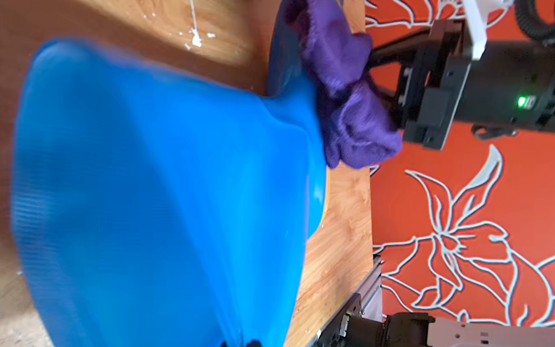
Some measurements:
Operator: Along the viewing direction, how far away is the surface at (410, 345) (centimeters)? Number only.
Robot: 43.0
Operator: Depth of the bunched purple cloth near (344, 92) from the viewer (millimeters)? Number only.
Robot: 269
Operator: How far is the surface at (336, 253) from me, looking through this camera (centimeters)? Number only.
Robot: 51.3
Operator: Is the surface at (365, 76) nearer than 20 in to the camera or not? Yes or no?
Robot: yes
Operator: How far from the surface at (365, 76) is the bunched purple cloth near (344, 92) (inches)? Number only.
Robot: 1.0
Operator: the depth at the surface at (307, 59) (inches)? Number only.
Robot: 10.5
